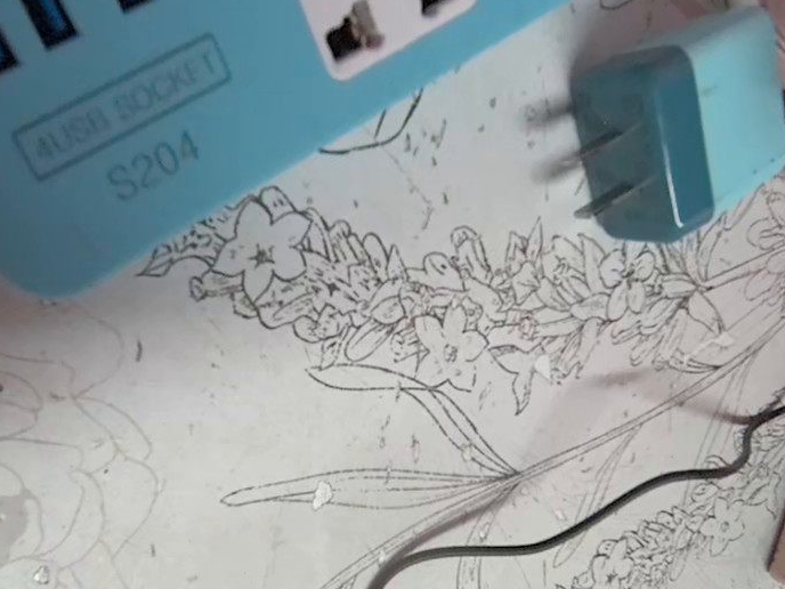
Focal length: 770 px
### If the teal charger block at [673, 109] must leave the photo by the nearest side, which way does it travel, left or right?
Right.

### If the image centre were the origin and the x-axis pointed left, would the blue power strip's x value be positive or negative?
Positive.

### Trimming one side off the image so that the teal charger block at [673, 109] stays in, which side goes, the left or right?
Left.

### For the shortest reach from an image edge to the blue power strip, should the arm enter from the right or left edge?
Left.

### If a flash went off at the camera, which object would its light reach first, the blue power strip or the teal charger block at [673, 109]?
The blue power strip.

